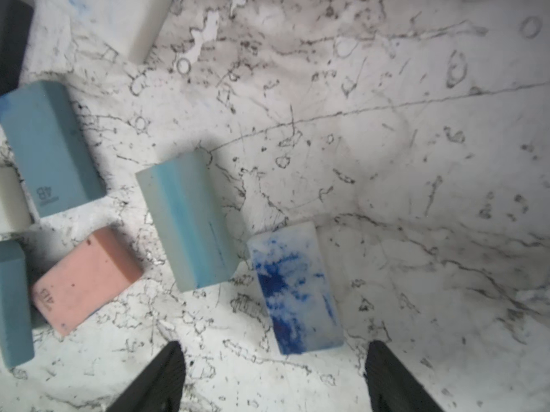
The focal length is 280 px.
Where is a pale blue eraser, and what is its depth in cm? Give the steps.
Location: (188, 222)
Edges: (157, 234), (222, 210)
Apparent span = sqrt((222 - 157)^2 + (234 - 210)^2) = 69 px
Physical span ≈ 2.4 cm
Depth = focal length * physical span / apparent span = 280 * 2.4 / 69 = 9.7 cm
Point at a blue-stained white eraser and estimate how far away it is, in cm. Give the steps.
Location: (295, 288)
Edges: (278, 229), (311, 351)
Apparent span = sqrt((311 - 278)^2 + (351 - 229)^2) = 126 px
Physical span ≈ 4.6 cm
Depth = focal length * physical span / apparent span = 280 * 4.6 / 126 = 10.2 cm
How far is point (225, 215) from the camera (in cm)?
11.3
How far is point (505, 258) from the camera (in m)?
0.100
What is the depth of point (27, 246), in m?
0.129
